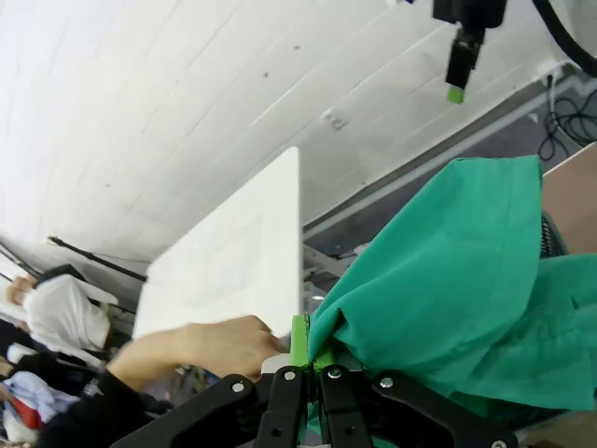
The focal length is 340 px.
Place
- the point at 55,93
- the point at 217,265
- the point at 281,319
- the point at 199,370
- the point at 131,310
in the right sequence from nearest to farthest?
the point at 281,319, the point at 217,265, the point at 55,93, the point at 199,370, the point at 131,310

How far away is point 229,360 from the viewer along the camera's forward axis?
0.362 metres

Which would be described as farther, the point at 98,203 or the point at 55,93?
the point at 98,203

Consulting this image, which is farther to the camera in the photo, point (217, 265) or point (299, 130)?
point (299, 130)

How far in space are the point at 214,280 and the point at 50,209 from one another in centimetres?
180.3

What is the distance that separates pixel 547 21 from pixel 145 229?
2403 mm

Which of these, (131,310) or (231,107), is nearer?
(231,107)

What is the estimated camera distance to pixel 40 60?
1083 millimetres

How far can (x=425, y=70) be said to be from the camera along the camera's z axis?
1281mm

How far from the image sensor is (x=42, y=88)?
1.210 metres

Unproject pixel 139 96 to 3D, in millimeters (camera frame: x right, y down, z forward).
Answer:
(-736, -604, 1353)

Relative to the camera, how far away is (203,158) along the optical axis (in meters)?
1.700

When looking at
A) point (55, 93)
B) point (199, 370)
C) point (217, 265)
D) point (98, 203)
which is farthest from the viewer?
point (199, 370)

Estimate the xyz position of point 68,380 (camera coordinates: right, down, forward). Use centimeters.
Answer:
(-148.8, 97.9, 165.5)

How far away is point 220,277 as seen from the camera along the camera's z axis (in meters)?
1.048

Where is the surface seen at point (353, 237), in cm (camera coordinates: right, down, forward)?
(31.0, 5.4, 194.7)

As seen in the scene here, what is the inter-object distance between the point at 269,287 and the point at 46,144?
65.10 inches

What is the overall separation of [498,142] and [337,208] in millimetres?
1026

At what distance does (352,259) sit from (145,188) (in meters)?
1.283

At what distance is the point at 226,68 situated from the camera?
1280 millimetres

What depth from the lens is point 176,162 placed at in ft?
5.619

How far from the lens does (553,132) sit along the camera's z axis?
1191 millimetres

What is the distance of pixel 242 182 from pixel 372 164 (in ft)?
2.379
